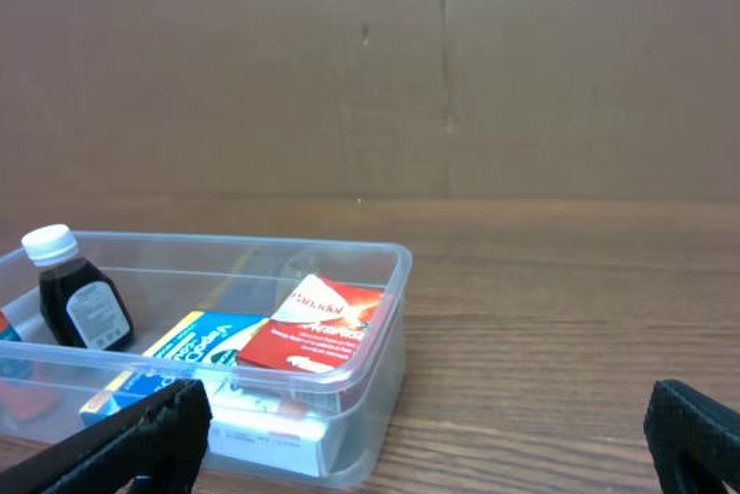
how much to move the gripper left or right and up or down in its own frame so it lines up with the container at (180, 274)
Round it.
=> 0.20 m to the left; 0.11 m down
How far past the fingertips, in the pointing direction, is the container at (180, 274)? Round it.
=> Approximately 0.26 m
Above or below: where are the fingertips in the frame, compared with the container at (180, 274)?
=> Below
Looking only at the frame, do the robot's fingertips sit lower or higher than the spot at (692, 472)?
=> Higher
